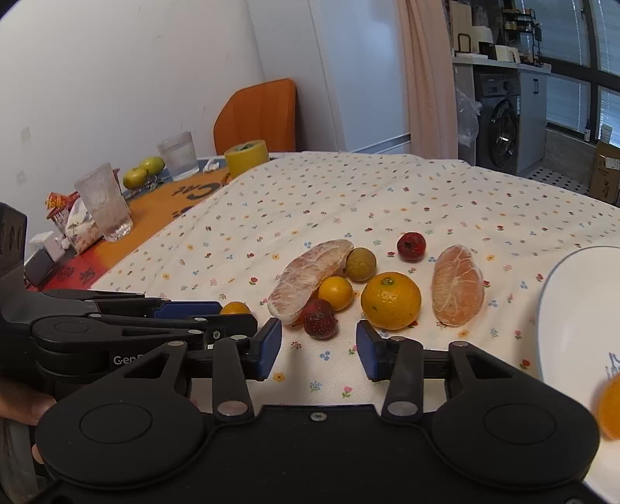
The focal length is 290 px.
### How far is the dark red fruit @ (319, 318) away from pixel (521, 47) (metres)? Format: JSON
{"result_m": 2.793}

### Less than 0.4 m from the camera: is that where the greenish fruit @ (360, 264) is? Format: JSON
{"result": true}

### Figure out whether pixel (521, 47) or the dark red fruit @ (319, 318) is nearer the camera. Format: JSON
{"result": "dark red fruit @ (319, 318)"}

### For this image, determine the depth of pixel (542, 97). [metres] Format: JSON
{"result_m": 1.483}

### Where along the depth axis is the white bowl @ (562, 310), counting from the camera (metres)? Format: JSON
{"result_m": 0.135}

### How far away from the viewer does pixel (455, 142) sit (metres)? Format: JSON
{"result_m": 1.074}

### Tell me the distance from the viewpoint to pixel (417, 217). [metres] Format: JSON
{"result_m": 0.290}

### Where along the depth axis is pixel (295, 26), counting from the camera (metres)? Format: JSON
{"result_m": 0.777}

